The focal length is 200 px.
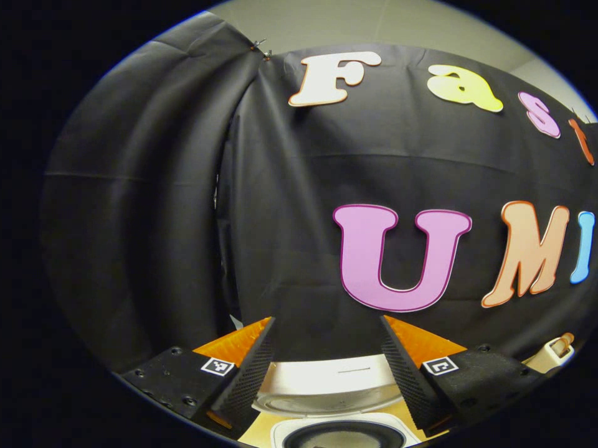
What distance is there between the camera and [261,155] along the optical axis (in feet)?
1.72

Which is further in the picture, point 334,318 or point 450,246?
point 334,318

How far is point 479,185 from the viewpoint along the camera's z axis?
13.17 inches

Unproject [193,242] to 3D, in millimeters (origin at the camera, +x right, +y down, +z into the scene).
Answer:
(-256, 48, 432)

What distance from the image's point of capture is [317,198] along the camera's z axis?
0.52m

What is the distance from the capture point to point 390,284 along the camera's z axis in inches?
17.87

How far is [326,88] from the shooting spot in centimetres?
49.3

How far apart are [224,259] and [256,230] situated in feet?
0.42

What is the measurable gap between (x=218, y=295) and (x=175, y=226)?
9.46 inches

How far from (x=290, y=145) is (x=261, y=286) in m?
0.46

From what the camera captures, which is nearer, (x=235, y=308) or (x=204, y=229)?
(x=204, y=229)

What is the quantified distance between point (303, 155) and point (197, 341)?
65.1cm

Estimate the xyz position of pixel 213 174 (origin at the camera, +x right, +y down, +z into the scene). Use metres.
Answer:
(-0.226, -0.144, 0.472)

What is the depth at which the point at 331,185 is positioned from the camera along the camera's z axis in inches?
20.05

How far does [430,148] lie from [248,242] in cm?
54.9

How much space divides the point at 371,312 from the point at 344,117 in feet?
2.06

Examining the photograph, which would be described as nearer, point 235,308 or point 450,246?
point 450,246

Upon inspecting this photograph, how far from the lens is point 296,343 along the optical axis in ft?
1.72

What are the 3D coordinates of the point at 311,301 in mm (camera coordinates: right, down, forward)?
(28, 245, 516)

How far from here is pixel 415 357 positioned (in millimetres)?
67

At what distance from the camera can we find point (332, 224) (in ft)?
1.71
